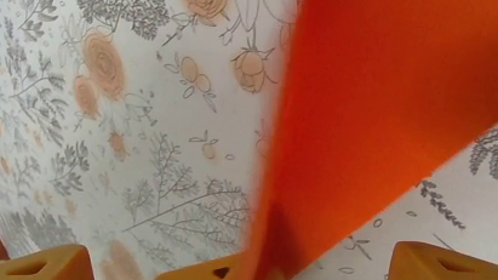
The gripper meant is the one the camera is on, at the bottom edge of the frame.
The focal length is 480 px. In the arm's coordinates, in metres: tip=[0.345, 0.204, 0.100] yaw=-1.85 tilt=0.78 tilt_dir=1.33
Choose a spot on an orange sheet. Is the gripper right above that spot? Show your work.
Orange sheet: pixel (419, 45)
Going straight down, the gripper lands at: (410, 130)
Gap right in the image ~ -0.002 m
Gap up in the image ~ 0.025 m
Image right, in the arm's axes = (cos(yaw), sin(yaw)) = (cos(-1.85), sin(-1.85)) = (-0.276, -0.961)
Image up, in the arm's axes = (-sin(yaw), cos(yaw)) = (0.961, -0.276)
Move = gap right * image right + gap up * image up = -0.002 * (-0.276, -0.961) + 0.025 * (0.961, -0.276) = (0.025, -0.005) m
Goal = tip + move = (0.345, 0.204) + (0.025, -0.005) = (0.370, 0.199) m
Distance to move = sqrt(0.025**2 + (-0.005)**2) = 0.025 m
Lined up (within 0.02 m)? 0.025 >= 0.02, so no
